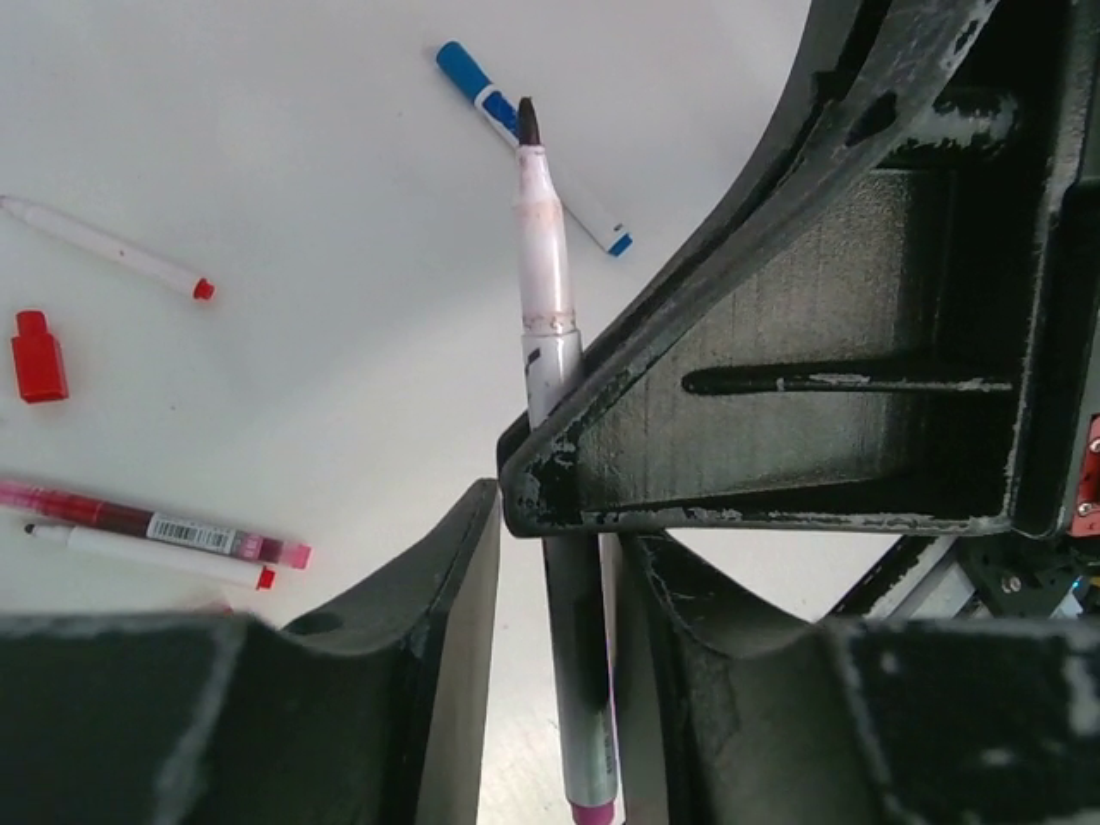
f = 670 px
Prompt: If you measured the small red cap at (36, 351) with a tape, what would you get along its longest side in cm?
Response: ~3.5 cm

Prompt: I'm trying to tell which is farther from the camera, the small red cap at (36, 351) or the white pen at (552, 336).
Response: The small red cap

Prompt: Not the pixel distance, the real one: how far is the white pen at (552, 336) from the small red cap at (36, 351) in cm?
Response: ~24.0 cm

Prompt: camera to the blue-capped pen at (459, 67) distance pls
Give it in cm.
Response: ~35.4 cm

